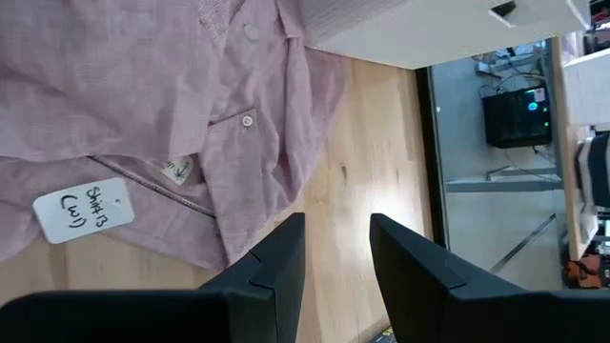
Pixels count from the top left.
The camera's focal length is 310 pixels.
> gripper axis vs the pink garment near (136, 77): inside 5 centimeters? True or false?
false
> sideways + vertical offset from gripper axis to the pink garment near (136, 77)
11.8 centimeters left, then 4.4 centimeters up
